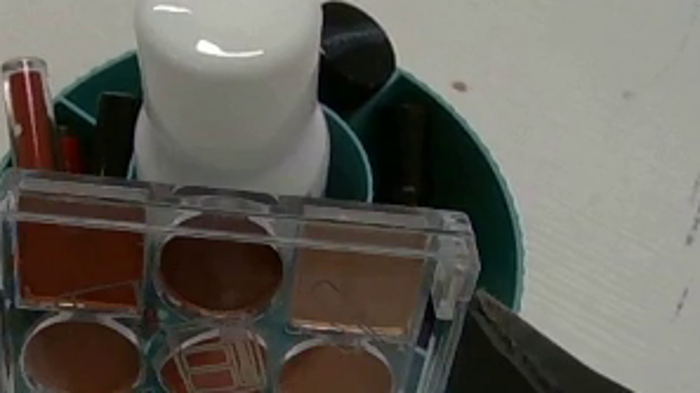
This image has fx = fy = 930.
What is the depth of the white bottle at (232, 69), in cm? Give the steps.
Physical size ~ 3.4 cm
Endpoints: (139, 68), (316, 71)
Size in pixels = sqrt((316 - 139)**2 + (71 - 68)**2) = 177 px
Depth = focal length * physical size / size in pixels = 930 * 3.4 / 177 = 17.9 cm
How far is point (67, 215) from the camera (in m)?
0.132
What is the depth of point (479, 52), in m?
0.416
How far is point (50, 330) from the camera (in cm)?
14.0
